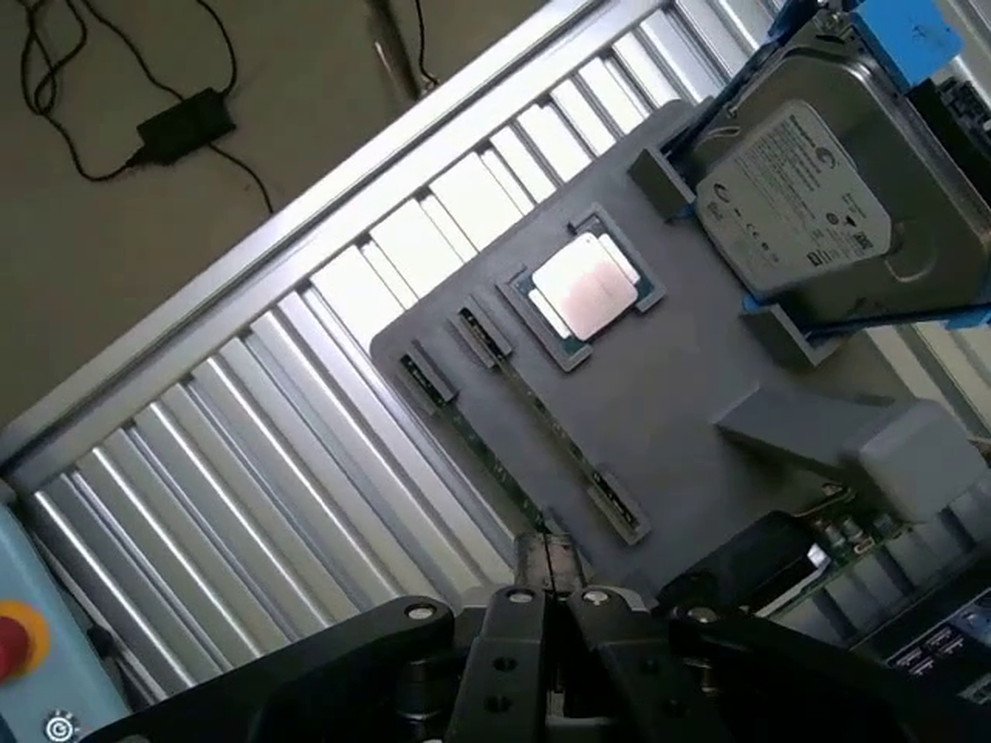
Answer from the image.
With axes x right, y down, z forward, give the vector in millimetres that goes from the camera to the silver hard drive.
[111, -67, 220]
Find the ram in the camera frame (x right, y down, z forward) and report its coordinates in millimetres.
[12, 30, 313]
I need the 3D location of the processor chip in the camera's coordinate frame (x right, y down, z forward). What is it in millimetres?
[45, -45, 297]
